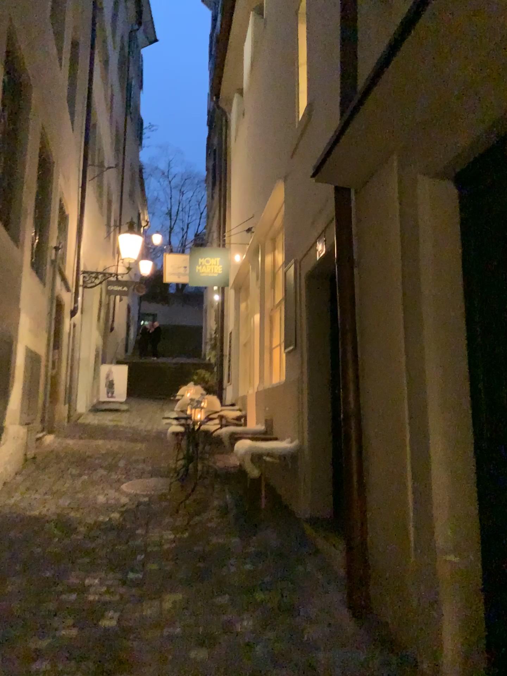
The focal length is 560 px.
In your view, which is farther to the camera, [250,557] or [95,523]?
[95,523]

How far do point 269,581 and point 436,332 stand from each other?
1.85 m

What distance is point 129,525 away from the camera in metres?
4.36

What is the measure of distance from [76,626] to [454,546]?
71.3 inches

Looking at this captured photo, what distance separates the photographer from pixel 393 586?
99.8 inches

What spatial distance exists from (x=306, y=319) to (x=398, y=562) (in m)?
2.38

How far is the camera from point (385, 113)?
2.30 metres

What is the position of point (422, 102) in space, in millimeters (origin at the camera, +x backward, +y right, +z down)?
(-2227, 673, -901)

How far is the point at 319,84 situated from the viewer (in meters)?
4.29

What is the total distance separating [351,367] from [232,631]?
4.65 ft

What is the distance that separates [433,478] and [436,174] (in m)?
1.23

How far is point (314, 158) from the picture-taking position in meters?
4.27

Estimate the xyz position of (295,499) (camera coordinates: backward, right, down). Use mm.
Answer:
(-4469, 344, 1337)

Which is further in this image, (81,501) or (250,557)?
(81,501)

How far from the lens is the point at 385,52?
79.4 inches

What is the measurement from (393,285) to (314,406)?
80.2 inches

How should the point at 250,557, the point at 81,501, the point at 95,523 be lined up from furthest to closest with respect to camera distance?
the point at 81,501, the point at 95,523, the point at 250,557

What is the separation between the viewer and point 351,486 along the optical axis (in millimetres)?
2863

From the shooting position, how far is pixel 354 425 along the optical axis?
9.54 feet

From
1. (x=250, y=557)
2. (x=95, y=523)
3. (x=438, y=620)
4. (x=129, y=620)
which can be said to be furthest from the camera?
(x=95, y=523)

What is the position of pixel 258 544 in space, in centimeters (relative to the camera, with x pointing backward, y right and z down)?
(-388, 4, 147)

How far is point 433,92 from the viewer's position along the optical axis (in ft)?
7.02

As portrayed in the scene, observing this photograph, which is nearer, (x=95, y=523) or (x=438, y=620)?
(x=438, y=620)
